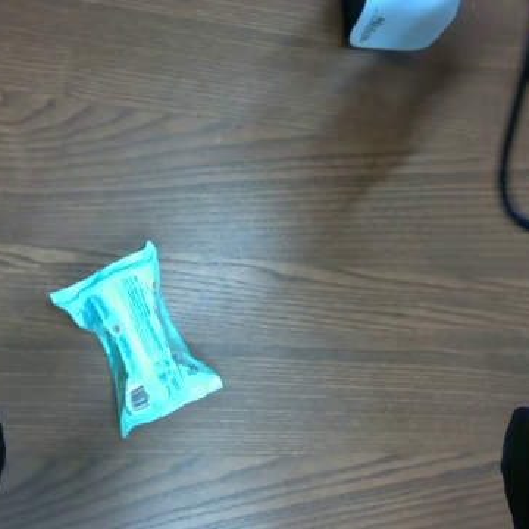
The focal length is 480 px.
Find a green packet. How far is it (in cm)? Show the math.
Pixel: (115, 306)
Edge pixels: (101, 270), (174, 409)
Size in pixels = √((174 - 101)² + (409 - 270)²) = 157 px
Real size ≈ 11.9 cm
Distance from the camera = focal length · real size / size in pixels = 480 · 11.9 / 157 = 36.4 cm
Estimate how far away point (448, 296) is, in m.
0.449
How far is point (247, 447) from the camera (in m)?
0.395
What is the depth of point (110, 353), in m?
0.354
